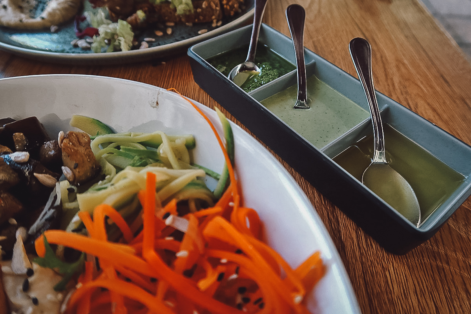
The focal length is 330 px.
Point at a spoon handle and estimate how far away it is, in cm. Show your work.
Pixel: (369, 91)
Opposite edges: (358, 37), (383, 161)
Span in the image = sqrt((383 - 358)**2 + (161 - 37)**2) = 126 px
Physical span ~ 8.2 cm
Depth = focal length * physical span / span in the image = 330 * 8.2 / 126 = 21.5 cm
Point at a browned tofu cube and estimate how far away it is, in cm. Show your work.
Pixel: (79, 157)
Opposite edges: (71, 131), (86, 181)
Span in the image = sqrt((86 - 71)**2 + (181 - 131)**2) = 52 px
Physical span ~ 2.6 cm
Depth = focal length * physical span / span in the image = 330 * 2.6 / 52 = 16.5 cm
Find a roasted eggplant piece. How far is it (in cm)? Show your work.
Pixel: (51, 156)
Opposite edges: (48, 141), (55, 172)
Span in the image = sqrt((55 - 48)**2 + (172 - 141)**2) = 32 px
Physical span ~ 1.7 cm
Depth = focal length * physical span / span in the image = 330 * 1.7 / 32 = 17.5 cm
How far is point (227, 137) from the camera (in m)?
0.161
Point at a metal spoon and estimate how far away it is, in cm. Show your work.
Pixel: (379, 163)
Opposite edges: (353, 39), (416, 225)
Span in the image = sqrt((416 - 353)**2 + (225 - 39)**2) = 196 px
Physical span ~ 11.0 cm
Depth = focal length * physical span / span in the image = 330 * 11.0 / 196 = 18.5 cm
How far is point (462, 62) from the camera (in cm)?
27.4
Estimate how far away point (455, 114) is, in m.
0.234
